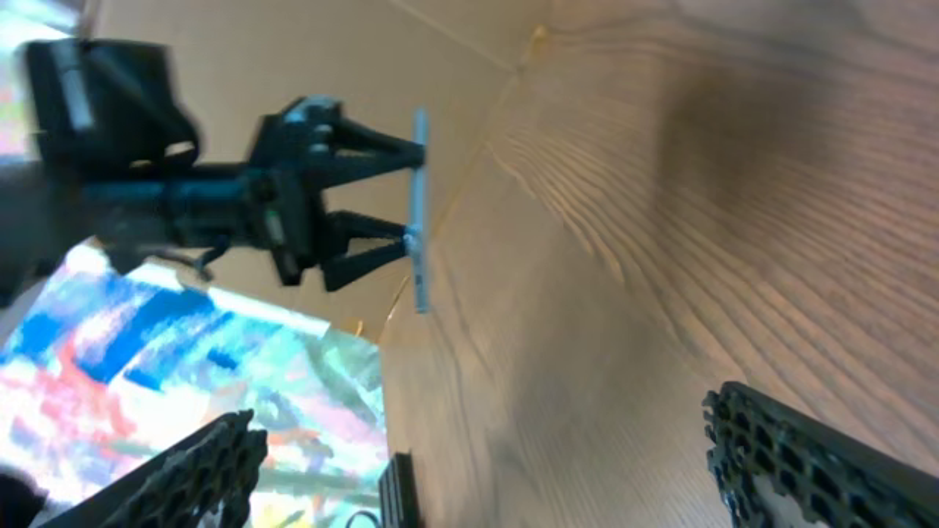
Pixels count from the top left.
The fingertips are 0.229 m off the table.
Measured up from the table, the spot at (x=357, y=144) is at 0.247 m.
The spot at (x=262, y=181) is 0.289 m above the table.
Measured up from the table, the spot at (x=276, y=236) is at 0.271 m.
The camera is 0.277 m above the table.
